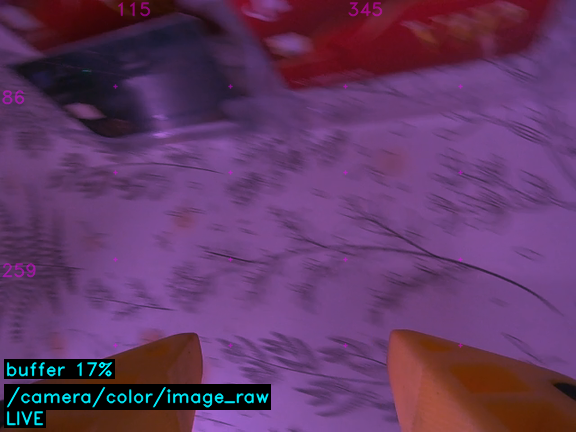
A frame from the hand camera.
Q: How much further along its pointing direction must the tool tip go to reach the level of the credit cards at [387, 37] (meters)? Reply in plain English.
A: 0.053 m.
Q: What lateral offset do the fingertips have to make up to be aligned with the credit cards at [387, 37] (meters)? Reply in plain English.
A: Probably 0.029 m right.
